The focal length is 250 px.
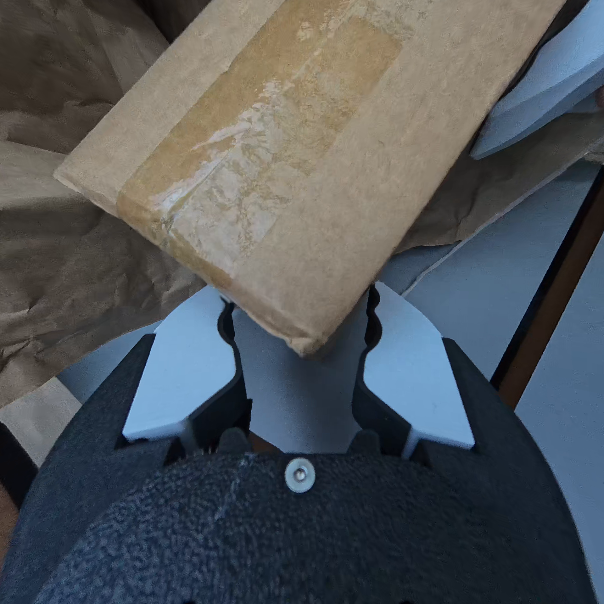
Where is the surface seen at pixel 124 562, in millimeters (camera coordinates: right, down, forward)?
(-27, 39, 38)

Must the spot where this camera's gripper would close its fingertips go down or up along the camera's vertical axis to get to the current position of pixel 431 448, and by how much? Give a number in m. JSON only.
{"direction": "down", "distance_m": 0.044}

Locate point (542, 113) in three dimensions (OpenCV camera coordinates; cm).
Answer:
(10.3, -8.1, 10.9)

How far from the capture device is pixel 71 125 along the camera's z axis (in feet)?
0.418

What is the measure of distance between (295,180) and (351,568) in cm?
8.5

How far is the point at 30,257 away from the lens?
10.5cm

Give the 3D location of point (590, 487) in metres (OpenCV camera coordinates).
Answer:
(0.181, 0.116, 0.159)

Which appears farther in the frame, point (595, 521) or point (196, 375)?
point (595, 521)

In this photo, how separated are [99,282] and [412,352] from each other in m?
0.153

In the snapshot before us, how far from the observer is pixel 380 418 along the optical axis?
67 mm

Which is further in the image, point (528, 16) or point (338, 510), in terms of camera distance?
point (528, 16)

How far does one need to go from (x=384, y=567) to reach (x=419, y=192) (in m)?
0.088

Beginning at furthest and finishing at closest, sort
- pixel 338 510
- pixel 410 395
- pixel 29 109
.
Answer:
pixel 29 109
pixel 410 395
pixel 338 510

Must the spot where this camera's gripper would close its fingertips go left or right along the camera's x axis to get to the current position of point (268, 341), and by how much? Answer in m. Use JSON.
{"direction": "left", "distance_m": 0.029}

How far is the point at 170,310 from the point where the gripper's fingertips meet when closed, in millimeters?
101

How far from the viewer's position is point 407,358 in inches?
3.15

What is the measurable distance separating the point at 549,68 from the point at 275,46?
111mm

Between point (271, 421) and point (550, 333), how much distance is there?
8.65 inches

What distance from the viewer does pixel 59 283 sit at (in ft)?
0.390

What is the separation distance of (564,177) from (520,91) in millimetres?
155

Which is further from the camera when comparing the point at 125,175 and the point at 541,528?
the point at 125,175

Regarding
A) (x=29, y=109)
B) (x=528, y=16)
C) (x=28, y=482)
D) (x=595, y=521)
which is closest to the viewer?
(x=528, y=16)

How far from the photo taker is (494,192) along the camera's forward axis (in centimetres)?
20.4

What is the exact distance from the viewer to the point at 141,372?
73 millimetres

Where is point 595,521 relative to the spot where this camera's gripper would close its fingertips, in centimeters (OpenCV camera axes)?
(18.0, 14.5, 1.2)

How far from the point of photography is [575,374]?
174mm

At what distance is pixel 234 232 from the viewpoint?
0.240 ft
